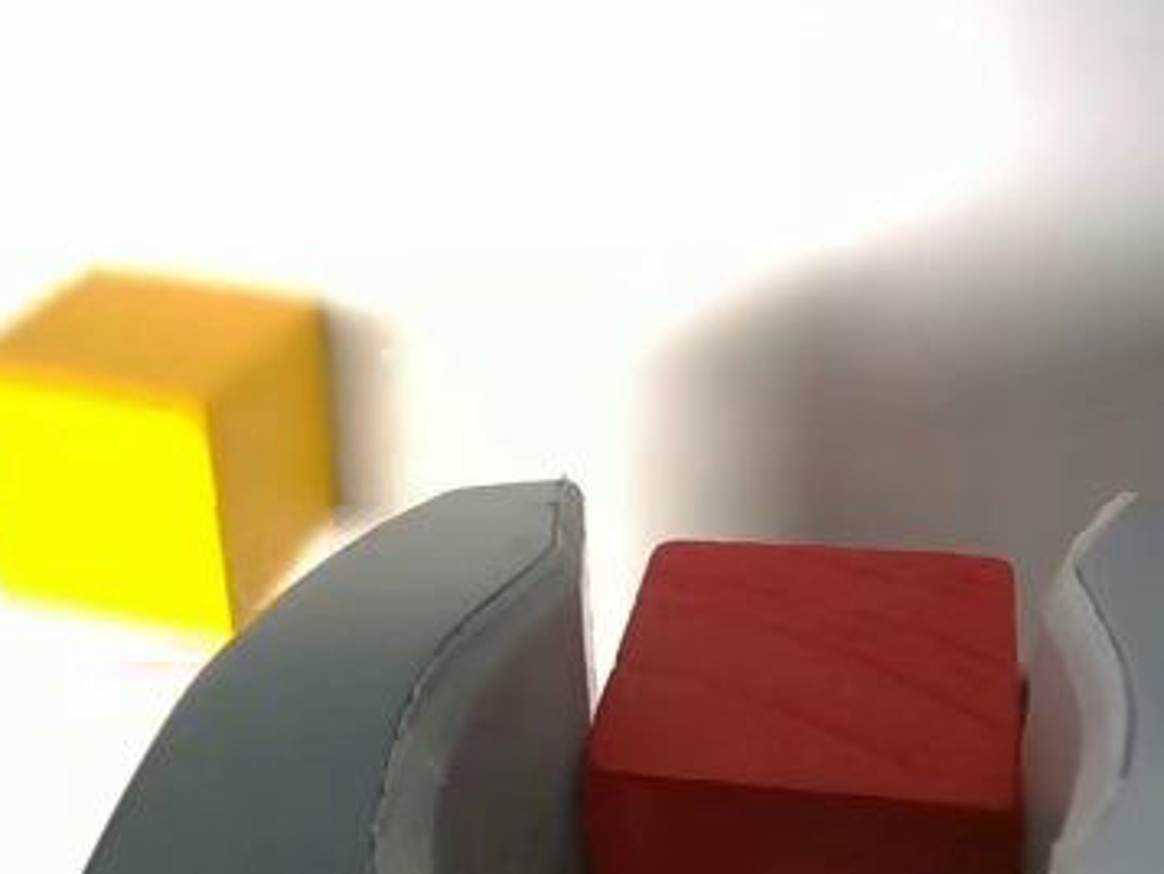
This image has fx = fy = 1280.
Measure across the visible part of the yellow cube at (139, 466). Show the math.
Real size ≈ 5.2 cm
Opposite edges: (119, 614), (166, 281)
Apparent size = √((166 - 119)² + (614 - 281)²) = 336 px
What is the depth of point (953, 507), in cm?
19.4
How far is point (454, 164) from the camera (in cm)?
18.1
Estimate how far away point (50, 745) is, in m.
0.275
